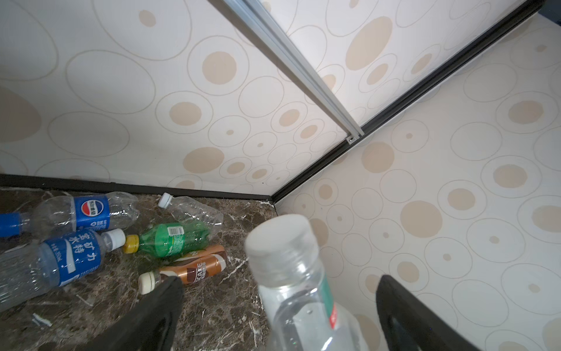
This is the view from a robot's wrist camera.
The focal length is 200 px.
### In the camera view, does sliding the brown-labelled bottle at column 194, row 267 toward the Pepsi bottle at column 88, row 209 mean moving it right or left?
left

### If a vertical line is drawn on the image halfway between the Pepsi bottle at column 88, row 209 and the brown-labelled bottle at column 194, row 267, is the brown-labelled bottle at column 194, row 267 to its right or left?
right

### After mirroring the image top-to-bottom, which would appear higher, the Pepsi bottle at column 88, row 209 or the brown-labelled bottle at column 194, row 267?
the brown-labelled bottle

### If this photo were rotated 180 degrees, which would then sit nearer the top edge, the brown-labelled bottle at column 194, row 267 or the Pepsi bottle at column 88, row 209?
the brown-labelled bottle

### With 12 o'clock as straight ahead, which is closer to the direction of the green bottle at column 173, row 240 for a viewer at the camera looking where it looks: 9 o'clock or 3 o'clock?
9 o'clock

